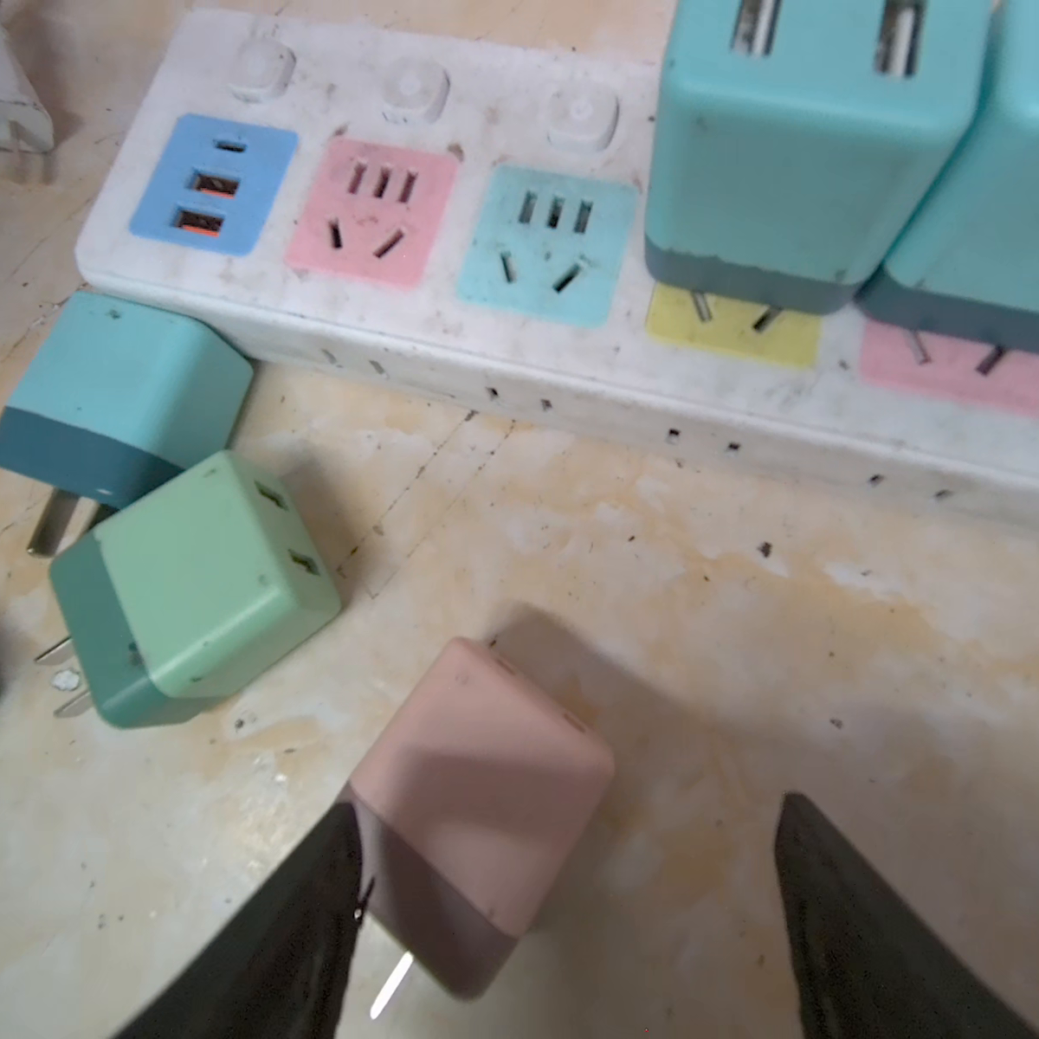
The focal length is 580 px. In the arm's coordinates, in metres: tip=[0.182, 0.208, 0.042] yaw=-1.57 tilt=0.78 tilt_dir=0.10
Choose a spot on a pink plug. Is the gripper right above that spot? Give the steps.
Pink plug: at (480, 811)
Spot straight below the gripper: (564, 835)
Gap right in the picture ≈ -0.015 m
Gap up in the picture ≈ 0.003 m
Picture right, in the arm's axes = (cos(yaw), sin(yaw)) = (cos(-1.57), sin(-1.57)) = (0.001, -1.000)
Picture up, in the arm's axes = (-sin(yaw), cos(yaw)) = (1.000, 0.001)
Move = gap right · picture right + gap up · picture up = -0.015 · (0.001, -1.000) + 0.003 · (1.000, 0.001) = (0.003, 0.015) m
Goal = tip + move = (0.182, 0.208) + (0.003, 0.015) = (0.185, 0.223) m
Distance to move = √(0.003² + 0.015²) = 0.015 m
Lined up (within 0.02 m)? 0.015 < 0.02, so yes
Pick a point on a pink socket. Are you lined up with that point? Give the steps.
Pink socket: at (371, 209)
Spot straight below the gripper: (564, 835)
Gap right in the picture ≈ -0.044 m
Gap up in the picture ≈ 0.122 m
Picture right, in the arm's axes = (cos(yaw), sin(yaw)) = (cos(-1.57), sin(-1.57)) = (0.001, -1.000)
Picture up, in the arm's axes = (-sin(yaw), cos(yaw)) = (1.000, 0.001)
Move = gap right · picture right + gap up · picture up = -0.044 · (0.001, -1.000) + 0.122 · (1.000, 0.001) = (0.122, 0.044) m
Goal = tip + move = (0.182, 0.208) + (0.122, 0.044) = (0.304, 0.252) m
Distance to move = √(0.122² + 0.044²) = 0.130 m
Lined up (within 0.02 m)? 0.130 ≥ 0.02, so no
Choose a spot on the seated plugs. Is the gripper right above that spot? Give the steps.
Seated plugs: at (982, 162)
Spot straight below the gripper: (564, 835)
Gap right in the picture ≈ 0.063 m
Gap up in the picture ≈ 0.088 m
Picture right, in the arm's axes = (cos(yaw), sin(yaw)) = (cos(-1.57), sin(-1.57)) = (0.001, -1.000)
Picture up, in the arm's axes = (-sin(yaw), cos(yaw)) = (1.000, 0.001)
Move = gap right · picture right + gap up · picture up = 0.063 · (0.001, -1.000) + 0.088 · (1.000, 0.001) = (0.088, -0.063) m
Goal = tip + move = (0.182, 0.208) + (0.088, -0.063) = (0.270, 0.145) m
Distance to move = √(0.088² + (-0.063)²) = 0.108 m
Lined up (within 0.02 m)? 0.108 ≥ 0.02, so no
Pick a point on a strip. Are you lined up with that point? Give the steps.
Strip: at (532, 361)
Spot straight below the gripper: (564, 835)
Gap right in the picture ≈ -0.007 m
Gap up in the picture ≈ 0.085 m
Picture right, in the arm's axes = (cos(yaw), sin(yaw)) = (cos(-1.57), sin(-1.57)) = (0.001, -1.000)
Picture up, in the arm's axes = (-sin(yaw), cos(yaw)) = (1.000, 0.001)
Move = gap right · picture right + gap up · picture up = -0.007 · (0.001, -1.000) + 0.085 · (1.000, 0.001) = (0.085, 0.007) m
Goal = tip + move = (0.182, 0.208) + (0.085, 0.007) = (0.267, 0.215) m
Distance to move = √(0.085² + 0.007²) = 0.085 m
Lined up (within 0.02 m)? 0.085 ≥ 0.02, so no
